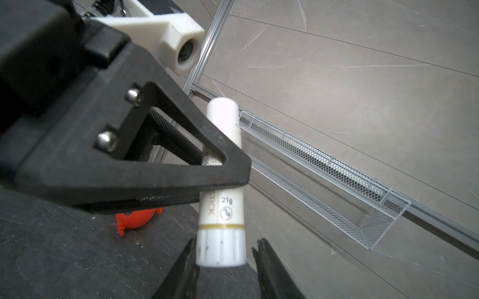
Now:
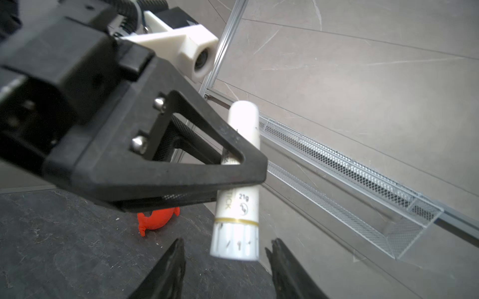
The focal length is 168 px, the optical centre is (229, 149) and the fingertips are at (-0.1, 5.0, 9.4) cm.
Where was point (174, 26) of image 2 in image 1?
[157, 12]
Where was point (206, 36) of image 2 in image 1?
[191, 26]
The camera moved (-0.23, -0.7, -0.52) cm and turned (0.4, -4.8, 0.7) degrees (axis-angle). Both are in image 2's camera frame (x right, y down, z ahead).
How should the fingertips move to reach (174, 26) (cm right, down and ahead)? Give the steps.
Same point in image 1: (157, 12)
Lens distortion: small
Without the rotation = (157, 12) rotated by (-0.4, 4.8, -0.7) degrees = (172, 19)
Disparity in y = 19 - 26 = -7 px, too small to triangulate
Depth by eye ~ 12.4 cm
Right of the camera ~ -4.0 cm
Down from the camera ~ -8.6 cm
Offset = (right, down, depth) - fingertips = (-4.0, -8.6, 12.4) - (-0.1, 5.0, 9.4) = (-3.9, -13.6, 3.0) cm
Would closing now pinch that exact spot? no
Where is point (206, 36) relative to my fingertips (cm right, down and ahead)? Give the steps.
Same point in image 1: (191, 26)
Lens distortion: small
Without the rotation = (191, 26) rotated by (-0.4, 4.8, -0.7) degrees = (204, 30)
Disparity in y = 30 - 36 = -6 px, too small to triangulate
Depth by eye ~ 13.3 cm
Right of the camera ~ -1.8 cm
Down from the camera ~ -8.5 cm
Offset = (right, down, depth) - fingertips = (-1.8, -8.5, 13.3) - (-0.1, 5.0, 9.4) = (-1.7, -13.5, 3.9) cm
Would closing now pinch that exact spot? no
